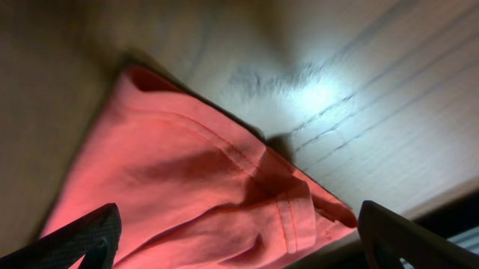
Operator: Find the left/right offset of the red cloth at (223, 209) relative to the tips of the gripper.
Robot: left by 0.4 inches
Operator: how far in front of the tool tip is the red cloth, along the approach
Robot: approximately 2.2 inches
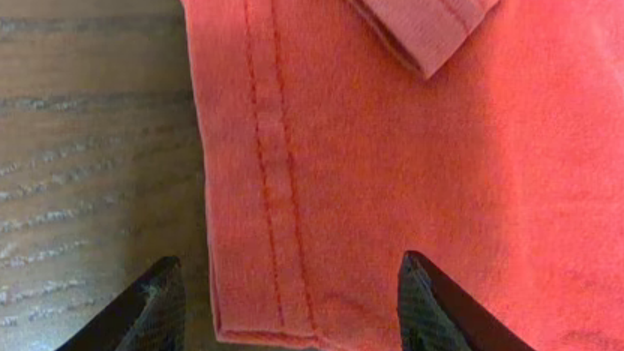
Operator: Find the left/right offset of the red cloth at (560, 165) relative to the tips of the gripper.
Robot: right by 2.3 inches
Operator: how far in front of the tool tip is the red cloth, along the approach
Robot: approximately 0.8 inches
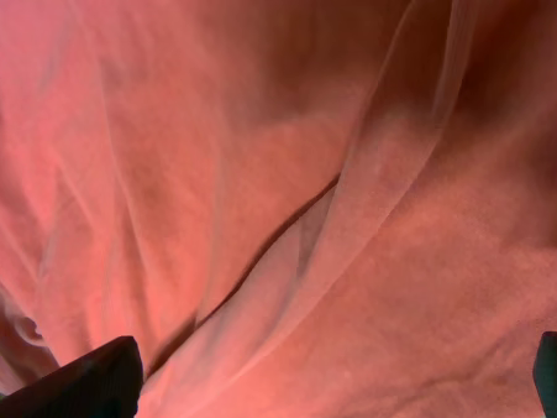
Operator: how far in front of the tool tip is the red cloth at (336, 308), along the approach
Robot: approximately 2.6 inches
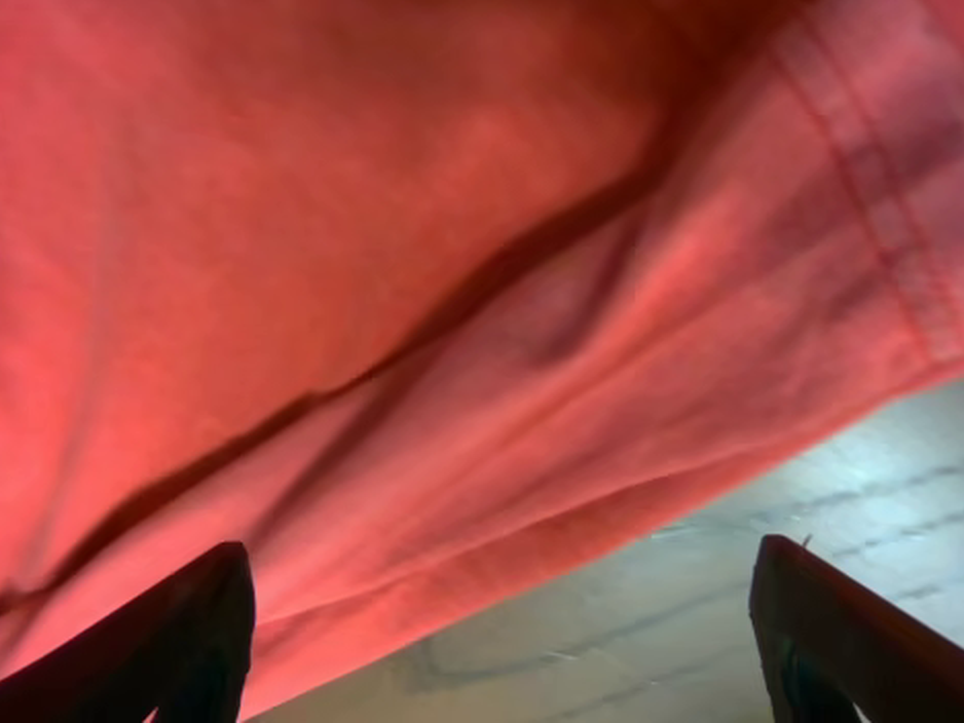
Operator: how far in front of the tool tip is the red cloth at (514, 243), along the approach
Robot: approximately 3.1 inches
